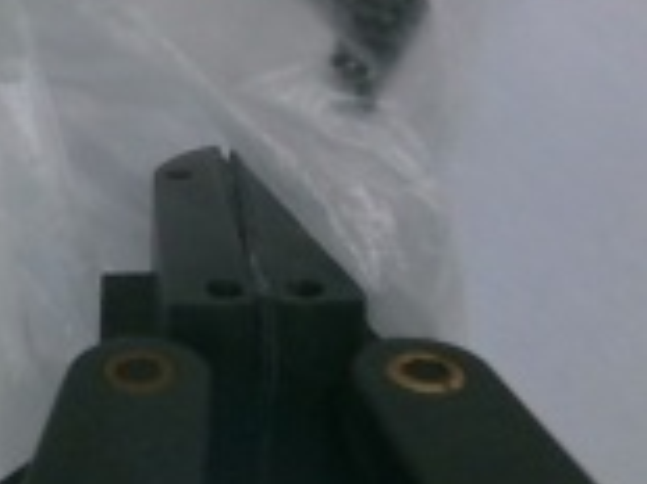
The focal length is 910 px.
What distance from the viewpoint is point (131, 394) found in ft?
0.217

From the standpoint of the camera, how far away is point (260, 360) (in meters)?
0.078

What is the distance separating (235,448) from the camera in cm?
7.9

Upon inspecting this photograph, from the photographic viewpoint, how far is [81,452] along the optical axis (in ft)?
0.195
